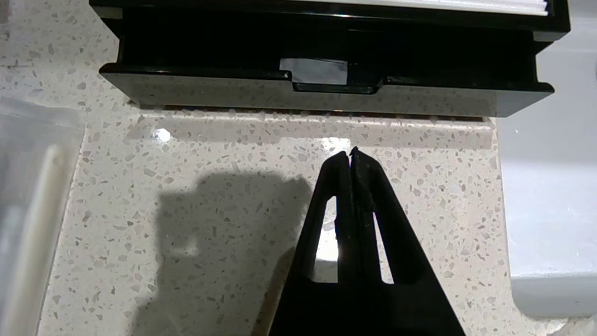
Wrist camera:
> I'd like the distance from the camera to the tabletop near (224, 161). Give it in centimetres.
22.4 centimetres from the camera.
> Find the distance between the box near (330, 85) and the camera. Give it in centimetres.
Maybe 19.0 centimetres.
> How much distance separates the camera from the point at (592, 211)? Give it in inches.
14.3 inches or so.
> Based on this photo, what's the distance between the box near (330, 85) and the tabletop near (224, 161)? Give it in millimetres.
I'd say 77 millimetres.
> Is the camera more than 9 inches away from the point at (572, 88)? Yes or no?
yes
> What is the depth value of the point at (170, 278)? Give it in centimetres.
The point at (170, 278) sits about 21.1 centimetres away.
